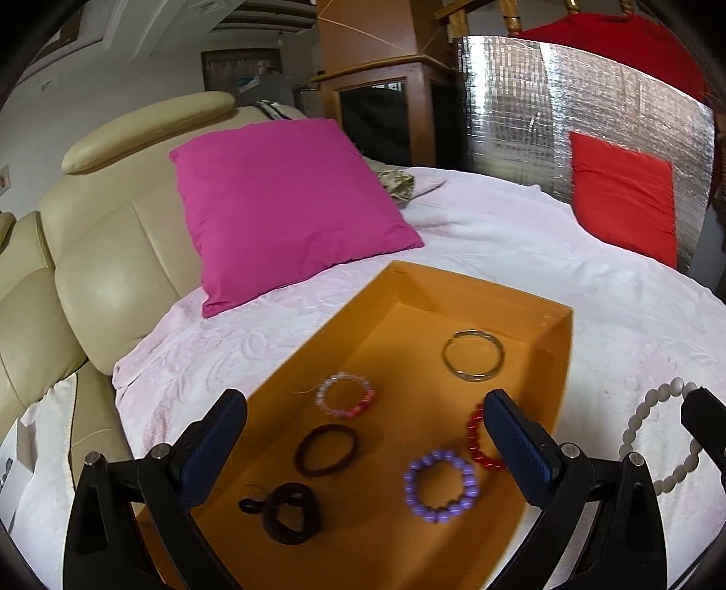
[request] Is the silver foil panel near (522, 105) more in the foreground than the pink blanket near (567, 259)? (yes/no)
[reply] no
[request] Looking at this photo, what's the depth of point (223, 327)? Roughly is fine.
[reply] 36 centimeters
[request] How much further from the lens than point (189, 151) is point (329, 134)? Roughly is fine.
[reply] 10 centimeters
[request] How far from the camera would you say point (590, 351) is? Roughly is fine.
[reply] 24 centimeters
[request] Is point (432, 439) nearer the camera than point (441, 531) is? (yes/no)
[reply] no
